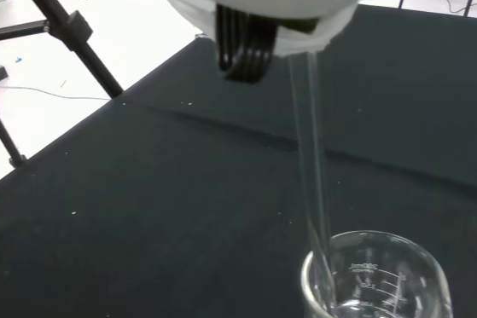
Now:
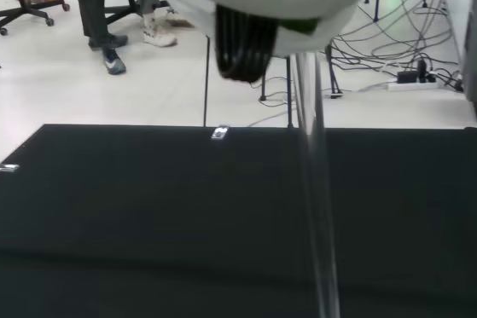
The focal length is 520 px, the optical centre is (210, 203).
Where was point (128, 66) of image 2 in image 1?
out of view
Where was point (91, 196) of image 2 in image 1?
[325, 80]
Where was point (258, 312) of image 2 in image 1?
out of view
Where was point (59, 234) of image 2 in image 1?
[287, 117]
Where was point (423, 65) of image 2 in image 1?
out of view
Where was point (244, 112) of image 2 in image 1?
hidden
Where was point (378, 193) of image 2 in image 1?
out of view
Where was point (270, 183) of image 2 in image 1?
out of view
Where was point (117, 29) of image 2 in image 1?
out of view
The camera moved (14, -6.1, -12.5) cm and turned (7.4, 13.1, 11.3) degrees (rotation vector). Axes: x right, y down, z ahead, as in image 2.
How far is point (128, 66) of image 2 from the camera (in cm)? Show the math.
In image 1: out of view, so can't triangulate
Depth by eye ≈ 324.0 cm
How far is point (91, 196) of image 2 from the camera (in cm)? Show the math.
In image 1: (325, 80)
Lens distortion: small
Without the rotation = (325, 80) rotated by (-7.4, -13.1, -11.3) degrees = (185, 143)
Parallax in x = 185 - 91 = 94 px
Pixels from centre = 185 - 210 = -25 px
Depth = (focal length · move right - pixels from centre · move ahead) / parallax = (520 · 14 - (-25) · (-12.5)) / 94 = (7280 - 312.5) / 94 = 6967.5 / 94 = 74.1 cm
